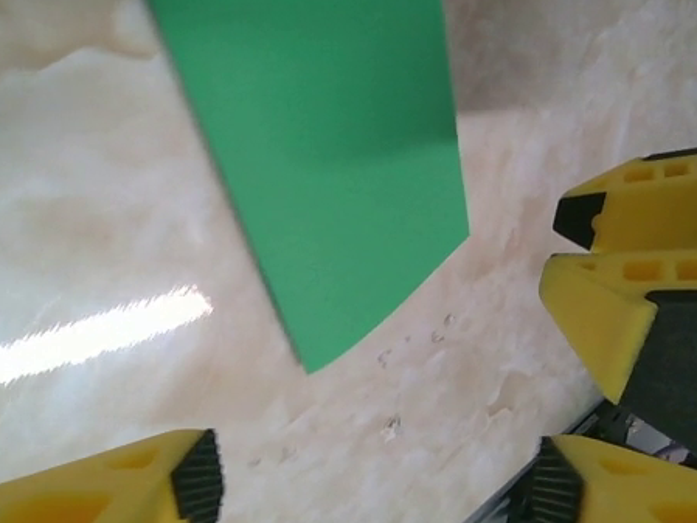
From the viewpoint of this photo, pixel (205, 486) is 8.9 centimeters away.
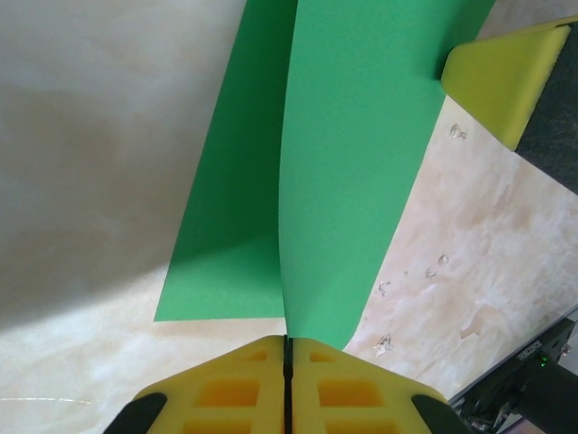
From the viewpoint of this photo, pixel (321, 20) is 10.6 centimeters away.
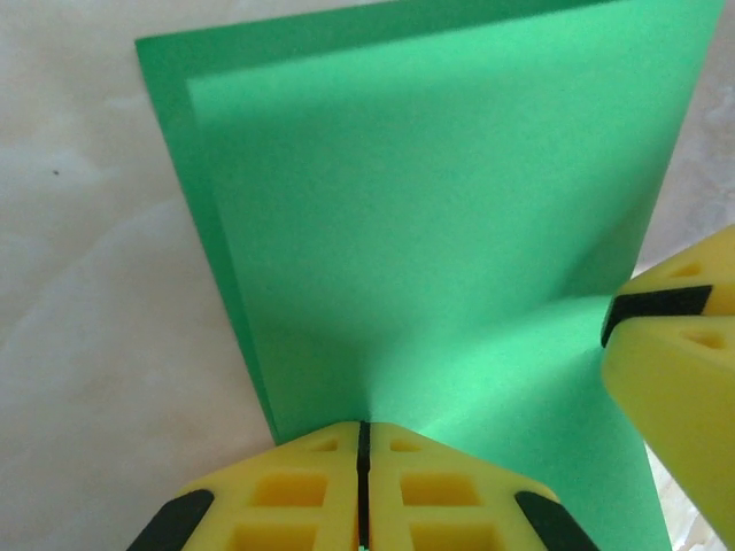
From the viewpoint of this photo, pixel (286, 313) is 7.7 centimeters away.
